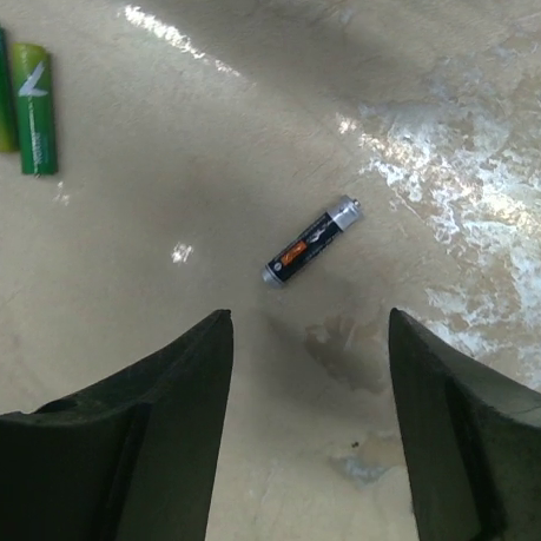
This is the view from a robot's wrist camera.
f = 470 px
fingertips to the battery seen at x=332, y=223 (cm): 3.6
